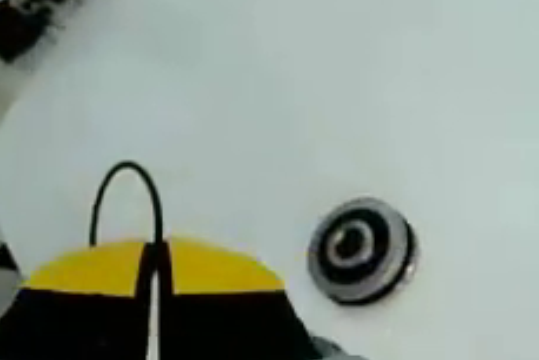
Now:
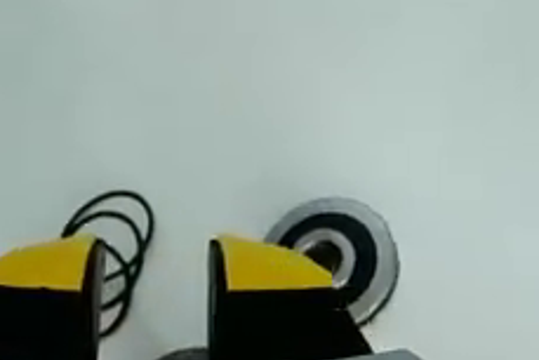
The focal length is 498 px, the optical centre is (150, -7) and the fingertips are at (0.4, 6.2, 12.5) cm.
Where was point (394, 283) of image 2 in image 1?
[409, 257]
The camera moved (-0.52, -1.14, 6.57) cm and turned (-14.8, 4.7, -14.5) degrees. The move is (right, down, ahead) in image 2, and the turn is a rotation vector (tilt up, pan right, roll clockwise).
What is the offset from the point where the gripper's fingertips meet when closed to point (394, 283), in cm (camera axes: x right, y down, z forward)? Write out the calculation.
Same point in image 1: (409, 257)
Lens distortion: noticeable, but triangulation still works here
Corrected for the turn = (409, 257) rotated by (14.8, -4.7, 14.5) degrees = (287, 147)
Parallax in y = 147 - 283 = -136 px
Pixels from centre = 147 - (-7) = 154 px
Depth = (focal length × move down - pixels from centre × move ahead) / parallax = (498 × (-1.14) - 154 × 6.57) / (-136) = (-567.72 - 1011.78) / (-136) = -1579.5 / (-136) = 11.6 cm
Right of the camera ≈ 7.2 cm
Down from the camera ≈ 8.5 cm
From the fingertips = (right, down, depth) - fingertips = (7.2, 8.5, 11.6) - (0.4, 6.2, 12.5) = (6.8, 2.3, -0.9) cm
Would closing now pinch that exact spot? no
